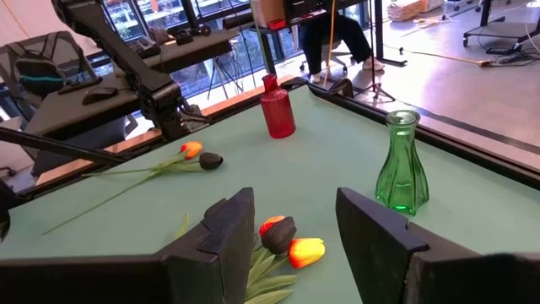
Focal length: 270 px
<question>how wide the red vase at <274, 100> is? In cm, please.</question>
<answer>Approximately 5.4 cm.</answer>
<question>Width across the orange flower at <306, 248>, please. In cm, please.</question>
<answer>Approximately 2.9 cm.</answer>
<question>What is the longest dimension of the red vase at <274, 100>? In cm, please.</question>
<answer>Approximately 12.8 cm.</answer>
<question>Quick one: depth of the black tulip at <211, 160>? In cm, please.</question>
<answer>Approximately 53.1 cm.</answer>
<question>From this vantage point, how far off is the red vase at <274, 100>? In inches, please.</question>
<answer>Approximately 21.2 in.</answer>
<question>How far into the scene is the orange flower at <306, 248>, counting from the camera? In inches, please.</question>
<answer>Approximately 12.4 in.</answer>
